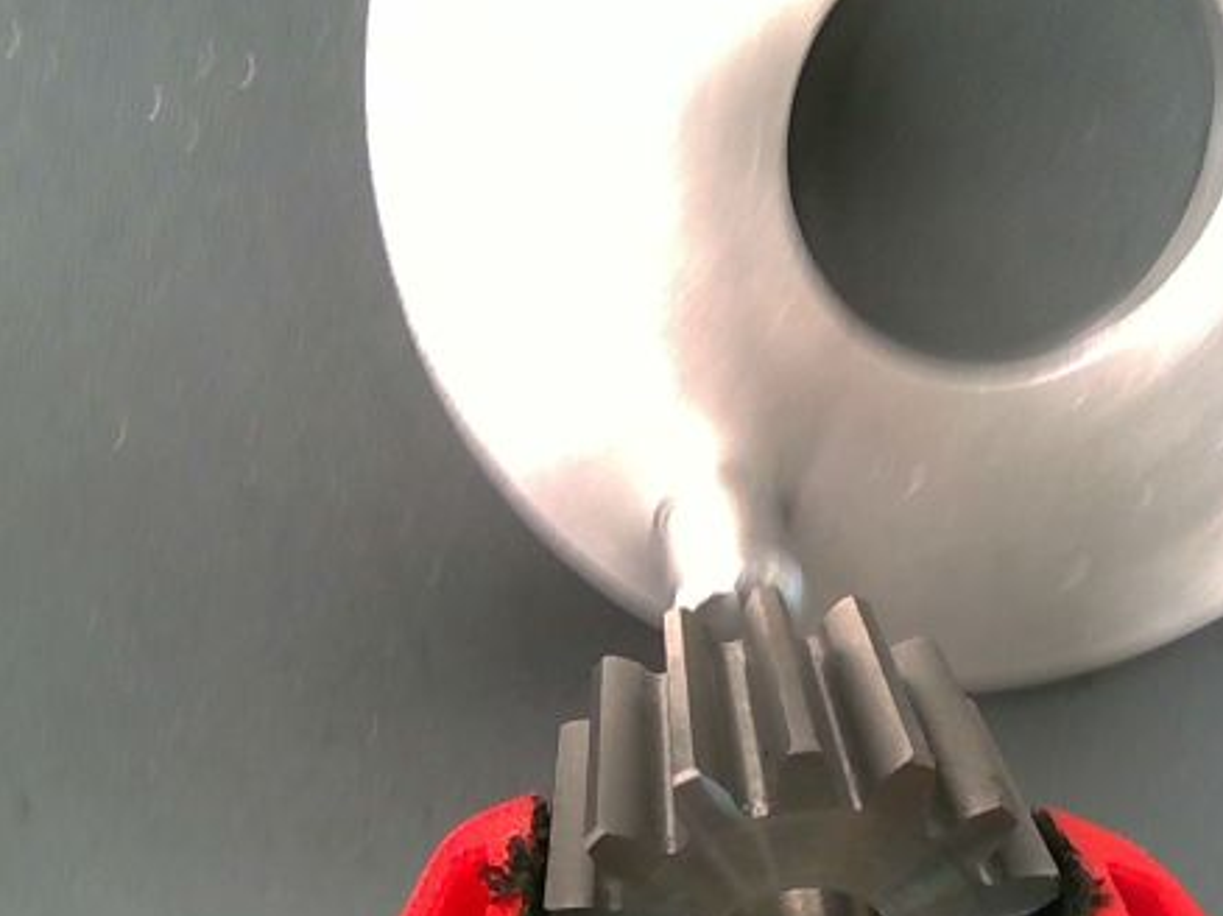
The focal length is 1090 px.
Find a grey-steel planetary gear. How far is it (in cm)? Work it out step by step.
Pixel: (799, 864)
Opposite edges: (551, 858), (1048, 858)
Apparent size = 1048 − 551 = 497 px
Physical size ≈ 3.9 cm
Depth = focal length × physical size ÷ apparent size = 1090 × 3.9 ÷ 497 = 8.6 cm
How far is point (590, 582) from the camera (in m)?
0.141
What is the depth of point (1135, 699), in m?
0.157
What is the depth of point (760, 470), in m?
0.131
